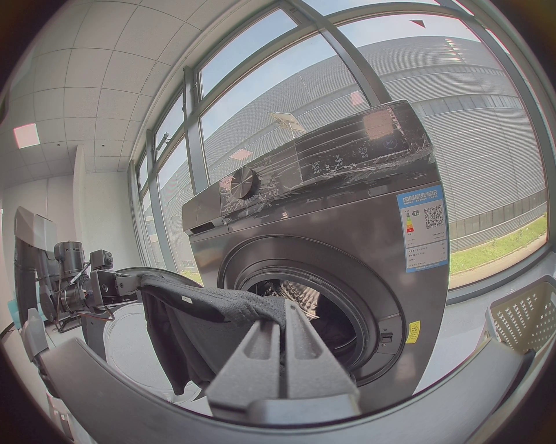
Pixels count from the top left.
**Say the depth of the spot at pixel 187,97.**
Around 120.9 cm

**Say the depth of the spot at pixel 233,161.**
Around 119.1 cm

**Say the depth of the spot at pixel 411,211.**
Around 15.4 cm

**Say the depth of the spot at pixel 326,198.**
Around 20.7 cm

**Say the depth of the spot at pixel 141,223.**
Around 242.8 cm

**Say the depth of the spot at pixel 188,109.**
Around 123.0 cm

